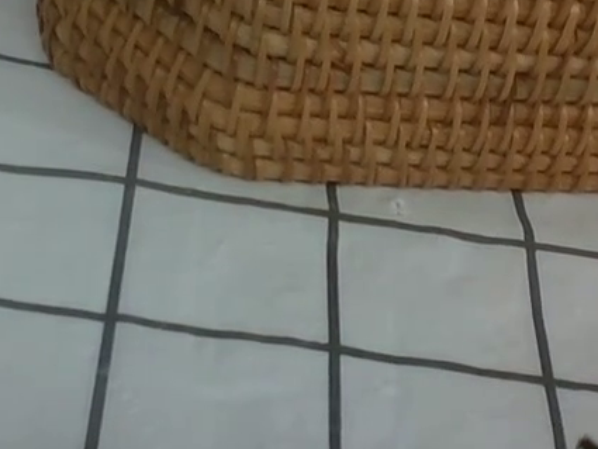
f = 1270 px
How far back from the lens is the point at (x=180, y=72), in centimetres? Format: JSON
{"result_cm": 27.3}
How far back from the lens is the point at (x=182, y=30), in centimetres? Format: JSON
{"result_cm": 26.7}
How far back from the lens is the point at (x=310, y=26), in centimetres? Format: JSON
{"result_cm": 26.2}
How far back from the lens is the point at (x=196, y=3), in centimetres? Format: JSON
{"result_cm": 26.2}
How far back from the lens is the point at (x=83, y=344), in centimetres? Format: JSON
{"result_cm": 24.8}
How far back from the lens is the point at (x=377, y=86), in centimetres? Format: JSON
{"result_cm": 27.6}
